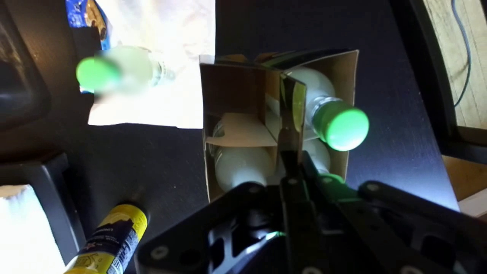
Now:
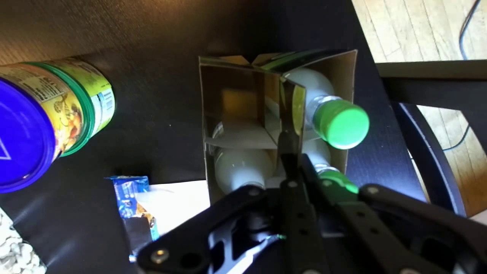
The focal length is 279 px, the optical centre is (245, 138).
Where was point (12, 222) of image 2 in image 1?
out of view
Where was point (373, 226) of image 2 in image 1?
on the gripper
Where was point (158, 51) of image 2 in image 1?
out of view
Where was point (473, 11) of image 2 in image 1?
out of view
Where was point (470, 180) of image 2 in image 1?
hidden
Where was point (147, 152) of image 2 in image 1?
out of view
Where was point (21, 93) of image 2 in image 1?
out of view
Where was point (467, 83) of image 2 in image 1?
out of view
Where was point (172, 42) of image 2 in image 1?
out of view
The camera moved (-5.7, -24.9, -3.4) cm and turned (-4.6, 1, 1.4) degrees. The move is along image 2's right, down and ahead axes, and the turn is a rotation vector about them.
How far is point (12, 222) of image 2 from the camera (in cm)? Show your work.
In image 1: out of view, so can't triangulate
Depth ≈ 35.9 cm
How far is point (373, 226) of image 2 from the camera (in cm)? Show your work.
In image 1: it moves with the camera, so can't triangulate
Depth ≈ 9.1 cm
